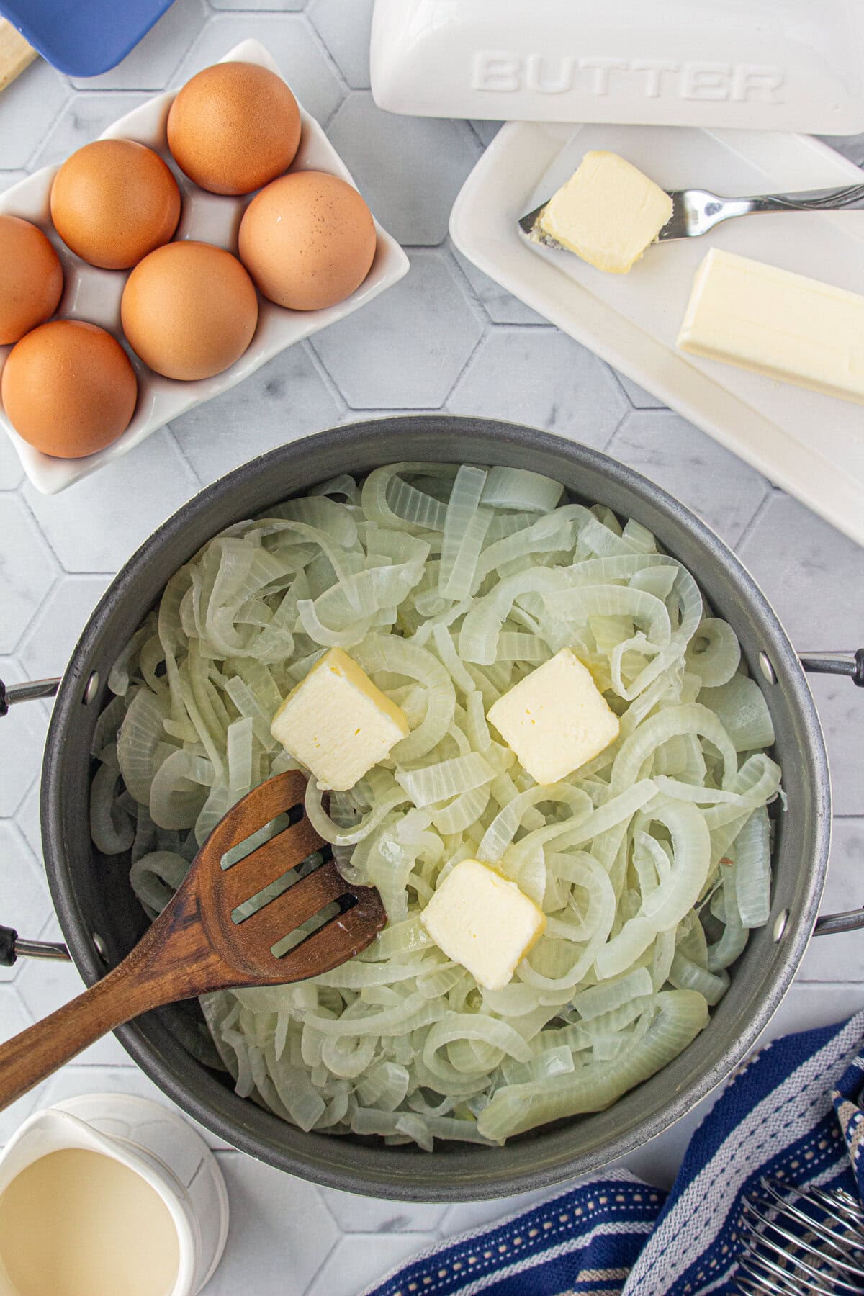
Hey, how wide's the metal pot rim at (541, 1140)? I'd estimate 23.5 cm.
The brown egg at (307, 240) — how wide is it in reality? 4.4 cm
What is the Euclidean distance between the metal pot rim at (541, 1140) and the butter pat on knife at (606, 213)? roughly 30.1 cm
